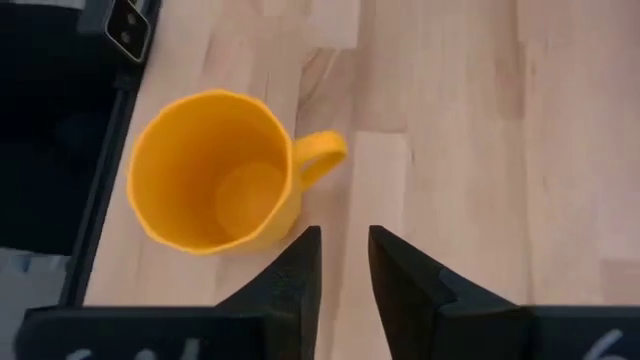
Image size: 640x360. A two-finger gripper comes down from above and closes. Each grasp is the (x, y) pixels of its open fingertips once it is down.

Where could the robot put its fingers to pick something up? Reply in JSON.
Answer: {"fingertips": [[256, 194], [324, 225]]}

